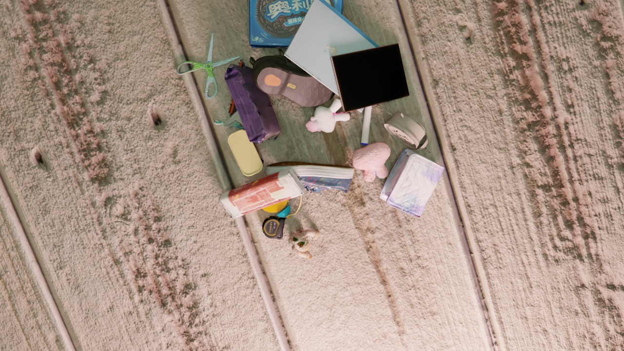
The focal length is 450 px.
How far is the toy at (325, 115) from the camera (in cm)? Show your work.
Opposite edges: (306, 128), (341, 103)
Physical size across the line of sight ≈ 11.4 cm
Size in the image = √((341 − 306)² + (128 − 103)²) = 43 px
Depth = focal length × physical size ÷ size in the image = 450 × 11.4 ÷ 43 = 119.3 cm
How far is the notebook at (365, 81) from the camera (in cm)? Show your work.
Opposite edges: (337, 84), (404, 69)
Physical size across the line of sight ≈ 17.7 cm
Size in the image = √((404 − 337)² + (84 − 69)²) = 69 px
Depth = focal length × physical size ÷ size in the image = 450 × 17.7 ÷ 69 = 115.4 cm
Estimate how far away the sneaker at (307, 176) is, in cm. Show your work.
Opposite edges: (265, 172), (352, 180)
Physical size across the line of sight ≈ 23.1 cm
Size in the image = √((352 − 265)² + (180 − 172)²) = 87 px
Depth = focal length × physical size ÷ size in the image = 450 × 23.1 ÷ 87 = 119.5 cm
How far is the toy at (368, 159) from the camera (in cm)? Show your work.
Opposite edges: (371, 143), (371, 182)
Physical size across the line of sight ≈ 10.3 cm
Size in the image = 182 − 143 = 39 px
Depth = focal length × physical size ÷ size in the image = 450 × 10.3 ÷ 39 = 118.8 cm
